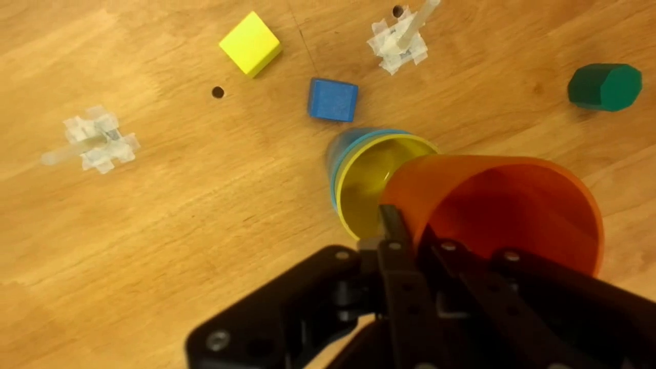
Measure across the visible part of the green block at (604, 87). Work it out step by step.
True size ≈ 4.0 cm
Edges: (604, 110), (605, 63)
Size in the image = √((605 − 604)² + (110 − 63)²) = 47 px
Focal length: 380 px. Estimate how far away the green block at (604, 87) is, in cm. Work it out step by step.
Depth = focal length × true size / size in the image = 380 × 4.0 / 47 = 32.3 cm
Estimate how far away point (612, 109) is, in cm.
32.7
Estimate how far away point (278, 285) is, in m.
0.105
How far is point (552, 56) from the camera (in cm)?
34.2
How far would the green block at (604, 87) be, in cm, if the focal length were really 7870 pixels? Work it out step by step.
Depth = focal length × true size / size in the image = 7870 × 4.0 / 47 = 669.8 cm
